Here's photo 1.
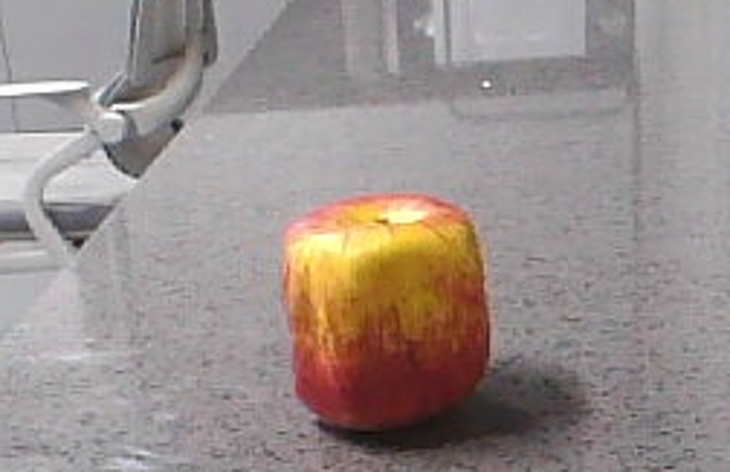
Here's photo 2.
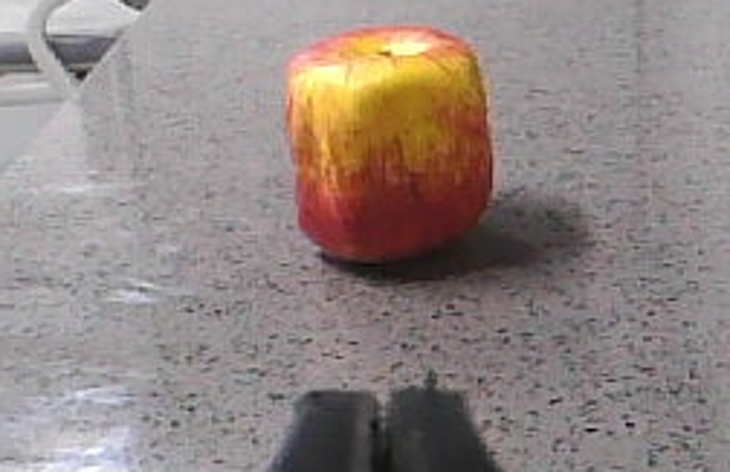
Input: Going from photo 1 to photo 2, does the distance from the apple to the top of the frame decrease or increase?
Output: decrease
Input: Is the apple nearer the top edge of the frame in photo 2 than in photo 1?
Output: yes
